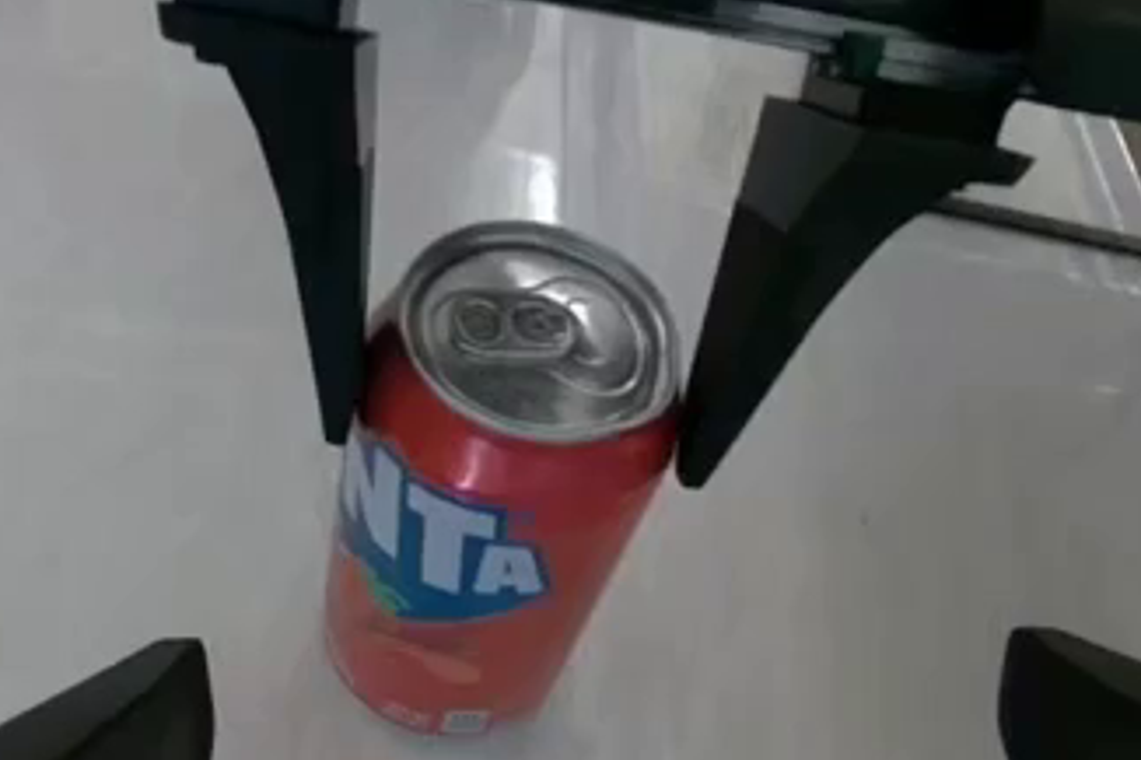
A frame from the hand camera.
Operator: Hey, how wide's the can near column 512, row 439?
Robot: 6.0 centimeters
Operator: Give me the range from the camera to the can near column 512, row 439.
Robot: 20.3 centimeters
